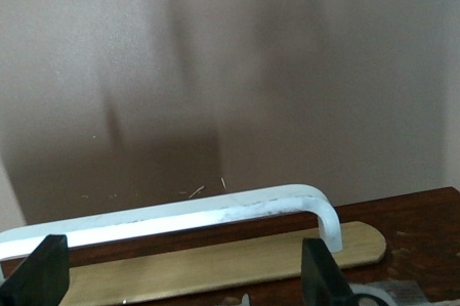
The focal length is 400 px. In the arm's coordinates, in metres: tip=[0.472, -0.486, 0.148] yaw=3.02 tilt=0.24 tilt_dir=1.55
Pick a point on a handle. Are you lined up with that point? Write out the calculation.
Handle: at (168, 217)
Where the gripper would land: (192, 112)
Offset right in the image ≈ -0.007 m
Offset up in the image ≈ 0.009 m (measured in the arm's xy plane; from this camera angle, the point appears below the landing spot)
Image right, in the arm's axes = (cos(yaw), sin(yaw)) = (cos(3.02), sin(3.02)) = (-0.993, 0.121)
Image up, in the arm's axes = (-sin(yaw), cos(yaw)) = (-0.121, -0.993)
Move = offset right × image right + offset up × image up = -0.007 × (-0.993, 0.121) + 0.009 × (-0.121, -0.993) = (0.006, -0.010) m
Target = tip + move = (0.472, -0.486) + (0.006, -0.010) = (0.478, -0.496) m
Distance to move = √(0.006² + (-0.010)²) = 0.012 m
Lined up (within 0.02 m)? 0.012 < 0.02, so yes
